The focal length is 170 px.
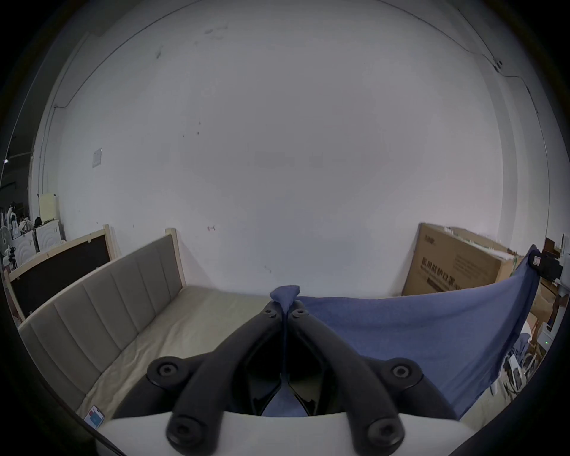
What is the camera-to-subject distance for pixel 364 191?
813 millimetres

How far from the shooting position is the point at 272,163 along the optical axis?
31.81 inches

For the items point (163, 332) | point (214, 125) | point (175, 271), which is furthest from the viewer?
point (175, 271)

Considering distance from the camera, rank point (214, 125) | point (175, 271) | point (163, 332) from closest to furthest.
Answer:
point (163, 332) < point (214, 125) < point (175, 271)

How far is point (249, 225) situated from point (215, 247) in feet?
0.858

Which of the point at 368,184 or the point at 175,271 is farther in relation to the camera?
the point at 175,271

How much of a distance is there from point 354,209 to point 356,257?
280mm

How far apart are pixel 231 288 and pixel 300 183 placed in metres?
0.771

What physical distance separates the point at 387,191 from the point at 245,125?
0.843 metres

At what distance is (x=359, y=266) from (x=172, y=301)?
3.751 ft

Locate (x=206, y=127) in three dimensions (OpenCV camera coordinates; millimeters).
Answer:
(-442, -566, 768)

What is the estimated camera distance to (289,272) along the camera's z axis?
95.7 cm

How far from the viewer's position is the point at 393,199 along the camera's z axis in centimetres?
80.8

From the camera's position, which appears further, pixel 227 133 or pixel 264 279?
pixel 264 279

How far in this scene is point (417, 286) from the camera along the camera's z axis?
0.788 m

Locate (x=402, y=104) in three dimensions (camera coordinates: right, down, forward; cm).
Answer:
(69.1, -73.1, 64.9)

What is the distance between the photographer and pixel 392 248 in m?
0.881

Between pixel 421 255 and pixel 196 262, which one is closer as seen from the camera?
pixel 421 255

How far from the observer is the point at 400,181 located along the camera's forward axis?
0.778 meters

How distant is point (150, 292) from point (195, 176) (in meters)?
0.689

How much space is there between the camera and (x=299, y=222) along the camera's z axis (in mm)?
878

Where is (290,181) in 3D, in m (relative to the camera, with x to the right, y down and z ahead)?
(0.027, -0.237, 0.826)

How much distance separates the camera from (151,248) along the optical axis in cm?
70.4
